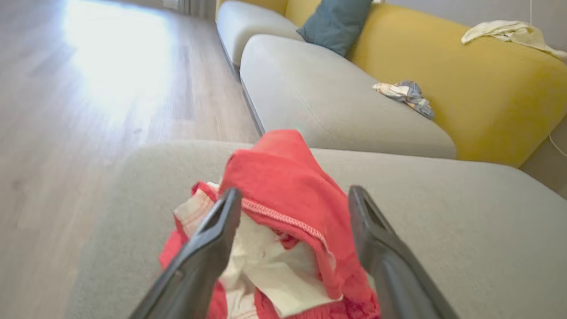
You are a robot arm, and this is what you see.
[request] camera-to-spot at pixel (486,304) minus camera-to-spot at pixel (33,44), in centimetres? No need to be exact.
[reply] -112 cm
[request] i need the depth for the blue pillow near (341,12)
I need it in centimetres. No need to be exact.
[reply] 143 cm
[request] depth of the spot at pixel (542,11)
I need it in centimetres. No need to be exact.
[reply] 91 cm
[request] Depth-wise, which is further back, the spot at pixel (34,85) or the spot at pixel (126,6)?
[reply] the spot at pixel (126,6)
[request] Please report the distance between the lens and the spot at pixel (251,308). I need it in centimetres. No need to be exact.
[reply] 20 cm
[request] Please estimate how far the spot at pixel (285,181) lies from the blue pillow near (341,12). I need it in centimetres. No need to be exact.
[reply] 151 cm
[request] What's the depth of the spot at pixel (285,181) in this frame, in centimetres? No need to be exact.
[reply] 22 cm
